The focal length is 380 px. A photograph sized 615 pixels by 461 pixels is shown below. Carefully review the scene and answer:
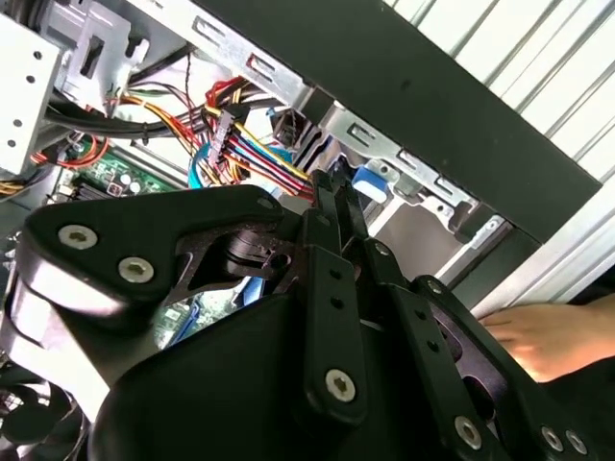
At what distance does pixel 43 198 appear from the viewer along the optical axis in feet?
1.103

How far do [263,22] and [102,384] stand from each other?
120 millimetres

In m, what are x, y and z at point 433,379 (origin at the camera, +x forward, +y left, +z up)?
(0.076, -0.026, -0.030)

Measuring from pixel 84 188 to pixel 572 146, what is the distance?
431 mm

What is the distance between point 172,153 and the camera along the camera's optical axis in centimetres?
32.1

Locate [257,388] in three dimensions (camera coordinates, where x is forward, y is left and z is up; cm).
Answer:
(6.5, 0.9, -2.8)

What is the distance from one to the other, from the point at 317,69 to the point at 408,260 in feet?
0.519

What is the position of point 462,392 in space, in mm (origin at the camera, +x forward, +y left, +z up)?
(77, -32, -33)

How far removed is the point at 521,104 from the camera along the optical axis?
0.324 metres

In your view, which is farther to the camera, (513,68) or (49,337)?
(513,68)

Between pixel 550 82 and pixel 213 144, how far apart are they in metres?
0.305

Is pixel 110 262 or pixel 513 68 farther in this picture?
pixel 513 68

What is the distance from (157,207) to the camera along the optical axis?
86mm

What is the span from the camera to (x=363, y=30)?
0.132 meters

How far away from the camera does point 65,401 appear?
1.172ft

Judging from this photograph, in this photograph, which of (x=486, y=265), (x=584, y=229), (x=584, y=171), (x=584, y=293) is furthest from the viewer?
(x=584, y=293)

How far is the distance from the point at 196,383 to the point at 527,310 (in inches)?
17.95

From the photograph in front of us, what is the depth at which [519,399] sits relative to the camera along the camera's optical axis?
0.290ft

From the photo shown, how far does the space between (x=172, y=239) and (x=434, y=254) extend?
7.02 inches

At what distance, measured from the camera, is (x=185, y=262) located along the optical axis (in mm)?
94

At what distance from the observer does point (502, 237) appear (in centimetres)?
17.9

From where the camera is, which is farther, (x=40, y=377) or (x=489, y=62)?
(x=40, y=377)

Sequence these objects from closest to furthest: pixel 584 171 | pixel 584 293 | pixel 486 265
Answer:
pixel 584 171 < pixel 486 265 < pixel 584 293
